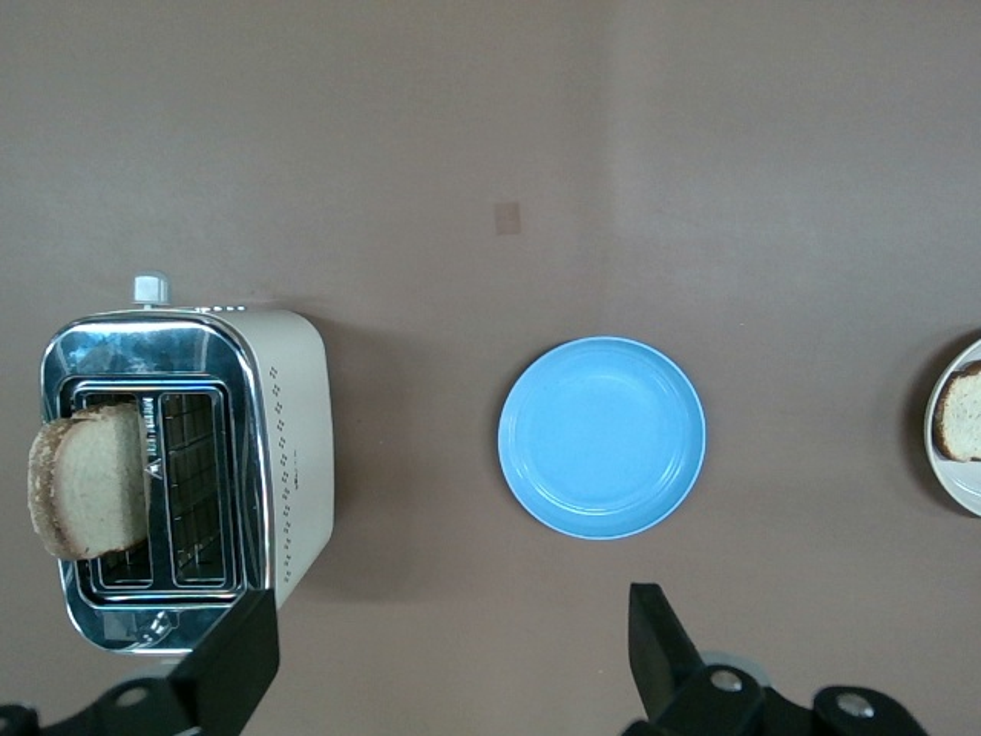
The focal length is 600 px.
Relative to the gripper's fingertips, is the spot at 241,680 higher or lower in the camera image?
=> lower
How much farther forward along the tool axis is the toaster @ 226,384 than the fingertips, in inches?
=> 9.4 inches
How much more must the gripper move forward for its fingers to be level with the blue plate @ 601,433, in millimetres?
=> 416 millimetres
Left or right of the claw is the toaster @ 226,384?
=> left
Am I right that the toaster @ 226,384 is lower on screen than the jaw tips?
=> no
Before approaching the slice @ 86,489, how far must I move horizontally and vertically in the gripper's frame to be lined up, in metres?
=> 0.256 metres left, then 0.032 metres down
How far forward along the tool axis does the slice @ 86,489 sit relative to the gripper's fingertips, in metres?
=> 0.216 metres
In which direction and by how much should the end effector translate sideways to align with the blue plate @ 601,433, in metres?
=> 0.113 metres right
